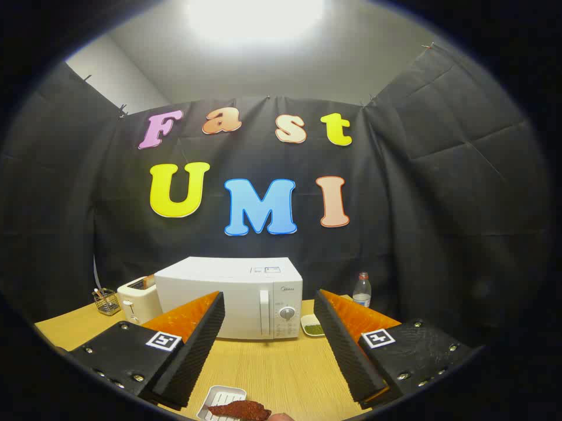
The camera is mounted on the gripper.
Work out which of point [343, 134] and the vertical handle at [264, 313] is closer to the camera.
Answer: The vertical handle at [264, 313].
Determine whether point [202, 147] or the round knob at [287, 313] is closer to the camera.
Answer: The round knob at [287, 313].
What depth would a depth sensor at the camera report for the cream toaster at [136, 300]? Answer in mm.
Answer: 372 mm.
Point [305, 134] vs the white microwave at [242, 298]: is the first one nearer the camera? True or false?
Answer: False.
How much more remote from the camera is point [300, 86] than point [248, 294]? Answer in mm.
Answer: 1237 mm.
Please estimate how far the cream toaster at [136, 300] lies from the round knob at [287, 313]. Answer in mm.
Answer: 435 mm.
